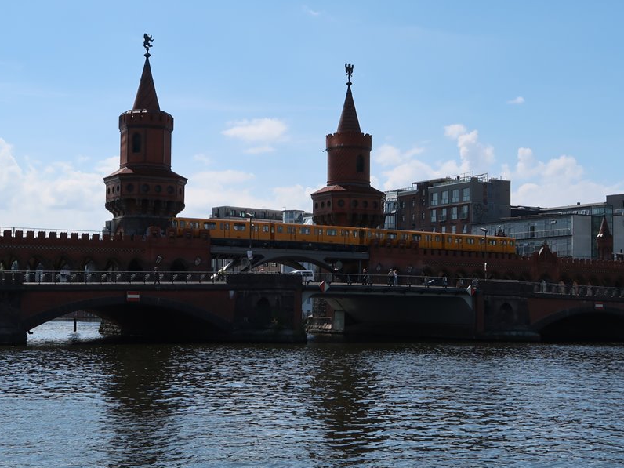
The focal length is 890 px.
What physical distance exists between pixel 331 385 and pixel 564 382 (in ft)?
45.4

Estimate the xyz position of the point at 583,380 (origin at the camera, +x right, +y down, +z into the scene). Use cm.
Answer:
(1541, 836, 5167)

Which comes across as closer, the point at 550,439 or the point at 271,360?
the point at 550,439

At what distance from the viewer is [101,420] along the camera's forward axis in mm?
32946

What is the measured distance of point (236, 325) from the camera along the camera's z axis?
247 feet

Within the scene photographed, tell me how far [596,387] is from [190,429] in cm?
2574

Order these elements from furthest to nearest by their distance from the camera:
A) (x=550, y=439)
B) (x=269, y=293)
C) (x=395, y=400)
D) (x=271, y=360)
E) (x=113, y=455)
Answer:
1. (x=269, y=293)
2. (x=271, y=360)
3. (x=395, y=400)
4. (x=550, y=439)
5. (x=113, y=455)

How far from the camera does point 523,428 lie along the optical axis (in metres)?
34.0

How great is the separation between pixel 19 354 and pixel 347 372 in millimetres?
22571

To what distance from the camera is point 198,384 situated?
4438cm

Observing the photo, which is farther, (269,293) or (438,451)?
(269,293)

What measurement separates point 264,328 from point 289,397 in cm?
3505

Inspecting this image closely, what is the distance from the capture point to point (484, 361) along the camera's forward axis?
2458 inches

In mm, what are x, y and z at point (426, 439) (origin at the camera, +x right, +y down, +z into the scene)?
(3935, 7105, 30981)

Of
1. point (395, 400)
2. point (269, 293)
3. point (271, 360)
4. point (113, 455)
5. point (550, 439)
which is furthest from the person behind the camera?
point (269, 293)

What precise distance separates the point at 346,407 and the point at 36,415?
1298cm

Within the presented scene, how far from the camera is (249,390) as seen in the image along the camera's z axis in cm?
4285

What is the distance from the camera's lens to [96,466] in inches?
989

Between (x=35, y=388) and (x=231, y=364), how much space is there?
15916 millimetres

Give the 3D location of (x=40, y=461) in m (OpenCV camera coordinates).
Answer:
(-7.95, 6.66, 25.54)

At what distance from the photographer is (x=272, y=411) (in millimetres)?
36124

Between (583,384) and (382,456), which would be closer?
(382,456)

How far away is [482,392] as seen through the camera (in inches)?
1760
